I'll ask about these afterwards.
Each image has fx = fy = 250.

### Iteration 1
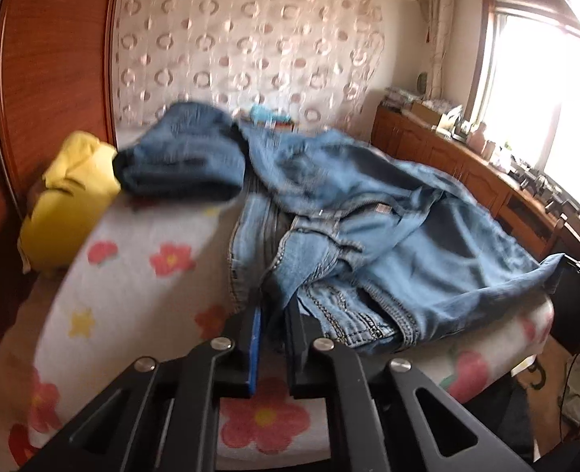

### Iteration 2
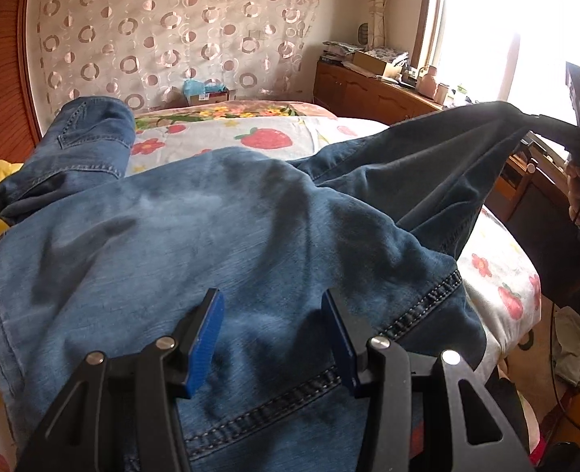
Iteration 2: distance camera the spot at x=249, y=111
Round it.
123 cm
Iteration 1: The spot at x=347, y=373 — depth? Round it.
6 cm
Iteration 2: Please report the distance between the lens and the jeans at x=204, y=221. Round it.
15 cm
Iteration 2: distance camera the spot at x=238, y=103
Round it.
130 cm
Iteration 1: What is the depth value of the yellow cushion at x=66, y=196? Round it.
34 cm
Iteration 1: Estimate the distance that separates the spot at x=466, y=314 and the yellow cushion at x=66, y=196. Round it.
64 cm
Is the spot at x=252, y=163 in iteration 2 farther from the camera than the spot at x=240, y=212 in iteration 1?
No
